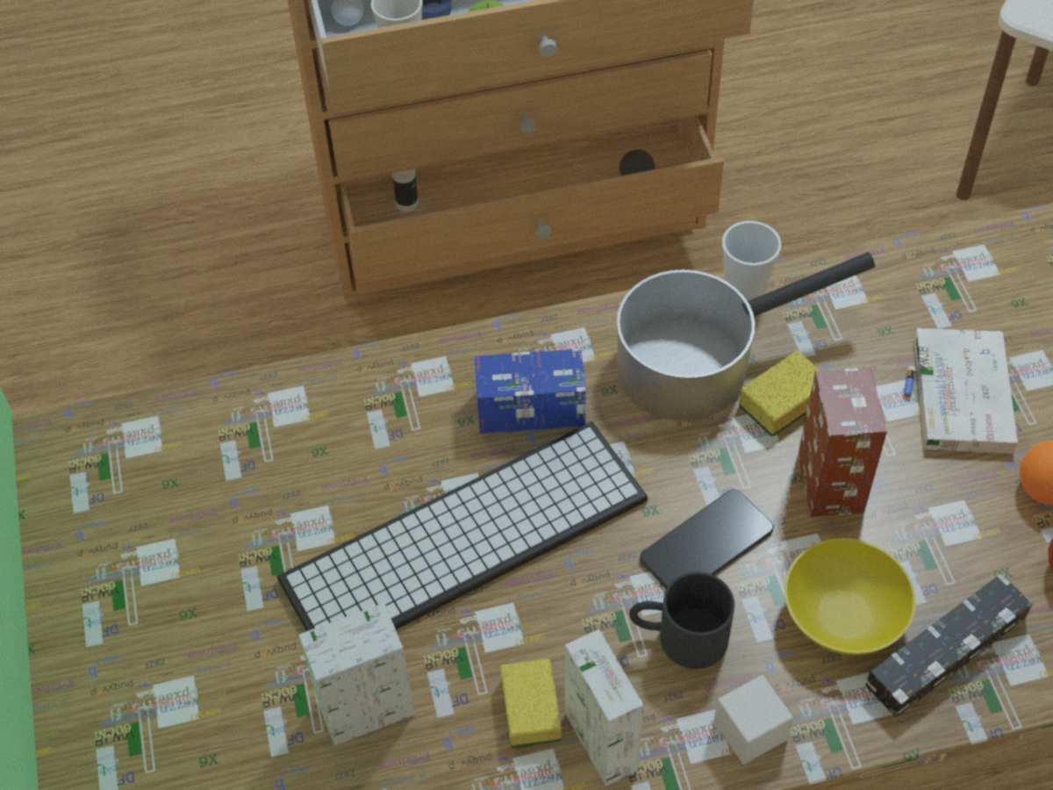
Which is closer to where the photo was taken from, the box located at column 964, row 391 or the cube located at column 753, row 719?
A) the box
B) the cube
B)
I'd like the distance from the camera to the mug located at column 691, row 619.
A) 114 cm
B) 69 cm
C) 186 cm
D) 306 cm
C)
If I'm looking through this camera, how far away is the surface at column 195, row 692?
A) 183 cm
B) 331 cm
C) 600 cm
A)
Looking from the camera, how much further away is the surface at column 601, row 283 than the surface at column 739, row 228?
A) 70 cm
B) 103 cm
B)
Please report the distance between the lens and the surface at column 738, row 546.
A) 191 cm
B) 286 cm
A)
